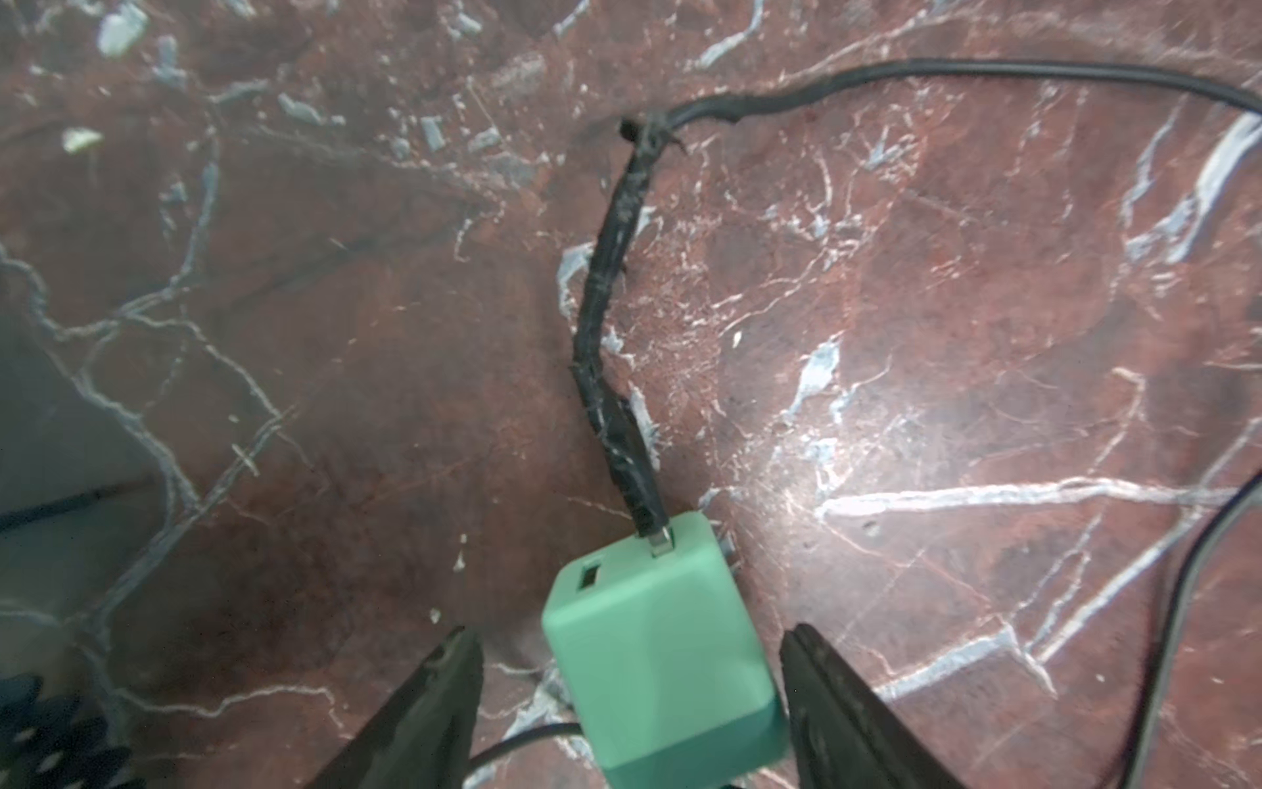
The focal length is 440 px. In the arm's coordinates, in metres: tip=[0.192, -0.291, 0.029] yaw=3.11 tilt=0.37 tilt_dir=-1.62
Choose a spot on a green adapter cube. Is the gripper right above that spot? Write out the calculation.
Green adapter cube: at (660, 648)
Going straight down, the gripper lands at: (630, 642)
Gap right in the image ≈ 0.006 m
Gap up in the image ≈ 0.002 m
Image right, in the arm's axes = (cos(yaw), sin(yaw)) = (cos(3.11), sin(3.11)) = (-1.000, 0.032)
Image up, in the arm's axes = (-sin(yaw), cos(yaw)) = (-0.032, -1.000)
Move = gap right × image right + gap up × image up = 0.006 × (-1.000, 0.032) + 0.002 × (-0.032, -1.000) = (-0.006, -0.002) m
New position = tip + move = (0.192, -0.291) + (-0.006, -0.002) = (0.186, -0.293) m
Length of the move = √((-0.006)² + (-0.002)²) = 0.006 m
Lined up (within 0.02 m)? 0.006 < 0.02, so yes
